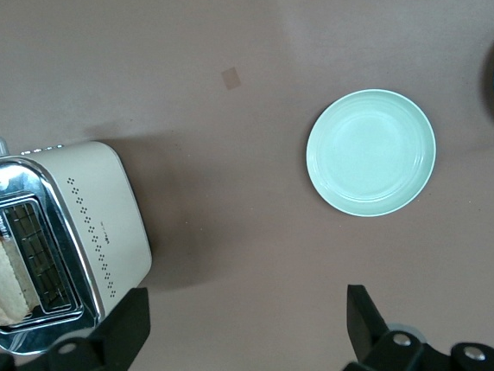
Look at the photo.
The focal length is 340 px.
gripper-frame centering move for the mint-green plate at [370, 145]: 6.6 in to the right, then 2.5 in up
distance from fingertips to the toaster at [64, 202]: 12.8 in
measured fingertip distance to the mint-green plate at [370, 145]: 16.2 in
